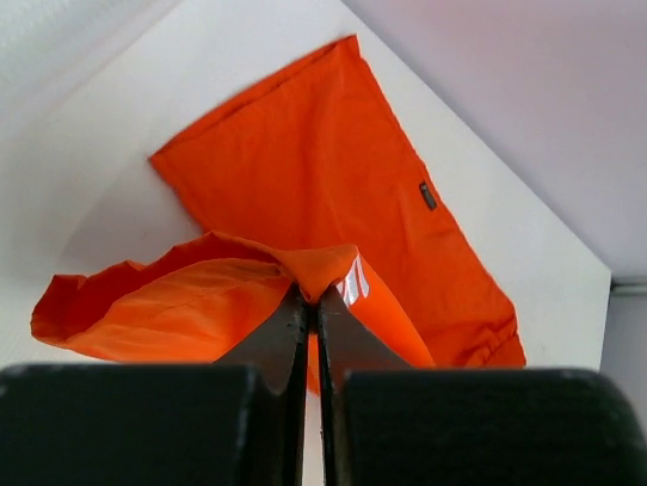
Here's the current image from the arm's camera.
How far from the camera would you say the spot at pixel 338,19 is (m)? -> Its depth is about 0.559 m.
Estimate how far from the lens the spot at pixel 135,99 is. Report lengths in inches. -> About 16.0 in.
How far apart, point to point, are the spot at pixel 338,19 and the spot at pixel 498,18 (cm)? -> Just about 18.8 cm.
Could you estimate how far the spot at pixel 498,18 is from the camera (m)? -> 0.524 m, roughly.
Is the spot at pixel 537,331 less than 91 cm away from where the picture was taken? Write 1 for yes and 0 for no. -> 1
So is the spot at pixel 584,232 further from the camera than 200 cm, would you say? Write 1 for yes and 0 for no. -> 0
